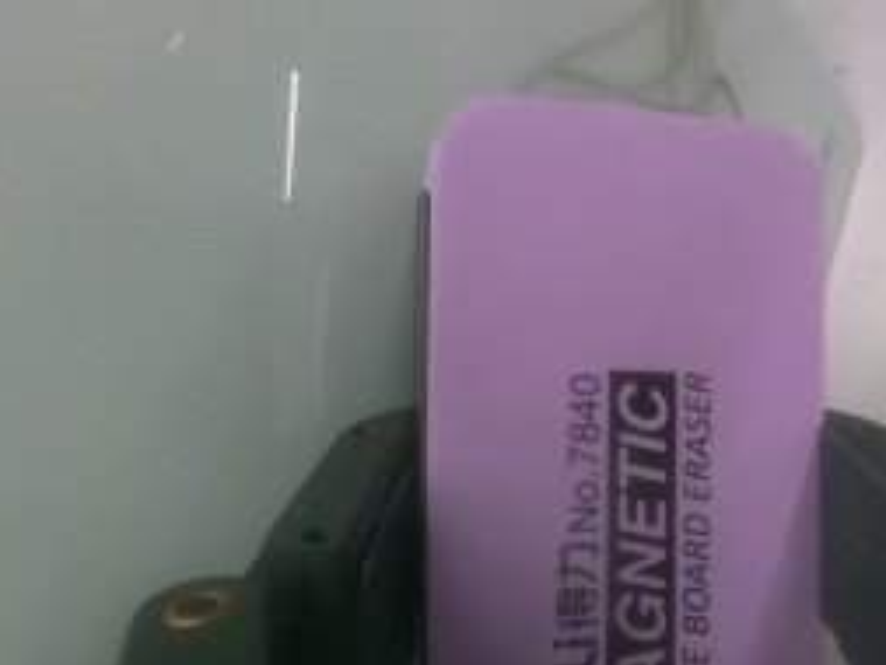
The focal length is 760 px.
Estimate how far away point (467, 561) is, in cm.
7.6
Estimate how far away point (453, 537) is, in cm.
7.6
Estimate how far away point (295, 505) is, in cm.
7.3
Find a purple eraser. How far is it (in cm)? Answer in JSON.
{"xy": [625, 306], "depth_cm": 8.1}
